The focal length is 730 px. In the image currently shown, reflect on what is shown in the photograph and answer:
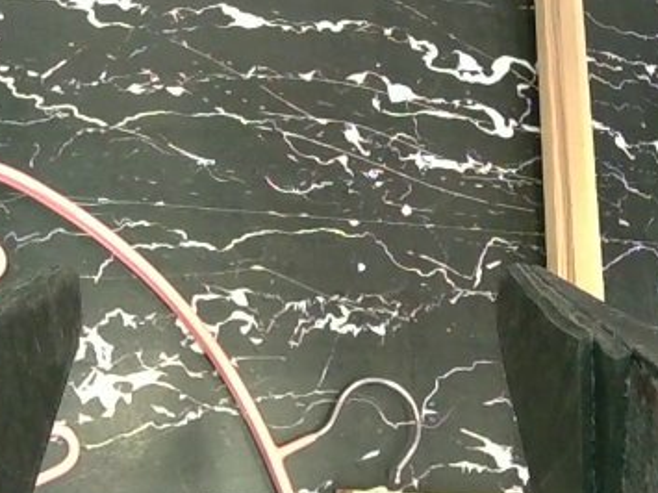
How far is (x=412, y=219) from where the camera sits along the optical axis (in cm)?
44.3

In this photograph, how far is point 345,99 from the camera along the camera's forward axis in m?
0.451

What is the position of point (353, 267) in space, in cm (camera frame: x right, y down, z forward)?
(1.4, 1.2, 42.0)

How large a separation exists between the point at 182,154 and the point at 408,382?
0.586 ft

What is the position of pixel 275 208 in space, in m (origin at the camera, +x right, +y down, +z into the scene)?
(-0.030, -0.022, 0.414)

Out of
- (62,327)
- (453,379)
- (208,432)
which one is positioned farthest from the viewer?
(453,379)

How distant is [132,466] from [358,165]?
20.8 centimetres

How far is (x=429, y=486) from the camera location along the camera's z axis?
39.9 centimetres

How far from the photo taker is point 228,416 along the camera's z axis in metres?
0.374

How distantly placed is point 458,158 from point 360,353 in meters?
0.146

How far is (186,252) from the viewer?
38.9 centimetres

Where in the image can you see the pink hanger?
(199, 338)

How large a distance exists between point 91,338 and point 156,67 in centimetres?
15.7

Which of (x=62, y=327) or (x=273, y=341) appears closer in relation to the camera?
(x=62, y=327)

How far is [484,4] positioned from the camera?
0.514 meters

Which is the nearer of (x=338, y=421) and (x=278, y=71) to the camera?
(x=338, y=421)

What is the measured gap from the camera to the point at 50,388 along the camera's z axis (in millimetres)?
134

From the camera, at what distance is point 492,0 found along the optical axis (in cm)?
51.7
